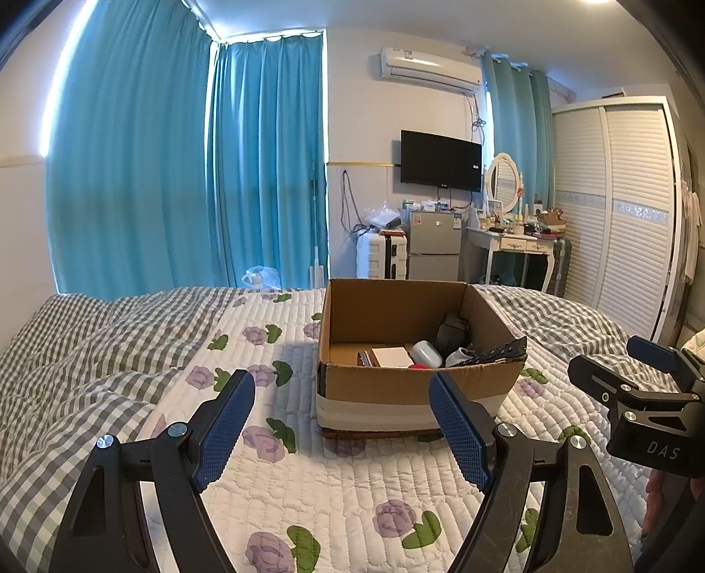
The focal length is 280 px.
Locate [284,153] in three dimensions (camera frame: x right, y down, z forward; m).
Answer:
(-0.522, -1.057, 1.943)

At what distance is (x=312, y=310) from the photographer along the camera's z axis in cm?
50.2

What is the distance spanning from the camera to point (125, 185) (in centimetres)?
85.9

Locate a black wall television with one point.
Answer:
(441, 161)

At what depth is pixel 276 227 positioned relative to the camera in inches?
83.60

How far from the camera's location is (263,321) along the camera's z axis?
0.453m

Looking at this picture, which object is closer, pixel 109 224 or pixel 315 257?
pixel 109 224

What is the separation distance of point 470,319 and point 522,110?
2663mm

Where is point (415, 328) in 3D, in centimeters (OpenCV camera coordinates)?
(10.1, 6.6, 42.6)

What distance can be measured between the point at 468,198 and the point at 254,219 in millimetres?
1797

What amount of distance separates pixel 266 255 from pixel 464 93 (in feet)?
7.496

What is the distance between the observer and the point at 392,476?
0.230 m

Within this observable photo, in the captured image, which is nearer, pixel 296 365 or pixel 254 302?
pixel 296 365

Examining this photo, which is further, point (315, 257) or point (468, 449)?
point (315, 257)

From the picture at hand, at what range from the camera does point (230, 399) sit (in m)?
0.084

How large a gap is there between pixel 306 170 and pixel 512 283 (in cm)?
193.5

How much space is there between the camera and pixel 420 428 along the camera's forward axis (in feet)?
0.851

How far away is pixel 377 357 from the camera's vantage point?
1.152ft
